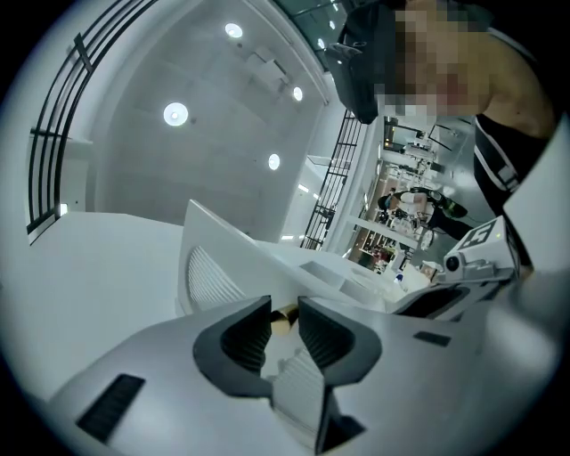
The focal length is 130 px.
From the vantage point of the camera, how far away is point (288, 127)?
4972 millimetres

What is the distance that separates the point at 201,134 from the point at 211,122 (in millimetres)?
475

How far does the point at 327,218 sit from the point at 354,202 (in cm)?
163.0

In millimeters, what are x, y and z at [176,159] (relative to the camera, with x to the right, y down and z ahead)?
(-3056, -1985, 2977)

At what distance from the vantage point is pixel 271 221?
656.8 centimetres

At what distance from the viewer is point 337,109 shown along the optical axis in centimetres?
473.8

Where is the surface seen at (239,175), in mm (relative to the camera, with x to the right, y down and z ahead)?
(-1669, -1986, 4649)

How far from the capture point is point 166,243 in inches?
41.02

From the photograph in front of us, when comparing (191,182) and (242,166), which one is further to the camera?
(242,166)

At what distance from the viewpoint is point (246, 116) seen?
374.0 cm

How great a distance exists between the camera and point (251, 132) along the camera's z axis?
4.160 meters

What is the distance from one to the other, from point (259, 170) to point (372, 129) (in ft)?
14.981

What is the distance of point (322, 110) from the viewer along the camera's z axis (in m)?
5.244

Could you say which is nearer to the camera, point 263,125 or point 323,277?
point 323,277

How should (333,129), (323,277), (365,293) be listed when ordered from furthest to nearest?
(333,129) > (323,277) > (365,293)

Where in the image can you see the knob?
[283, 323]

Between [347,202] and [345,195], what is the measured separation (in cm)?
27.3

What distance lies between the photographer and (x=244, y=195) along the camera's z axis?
5144 mm
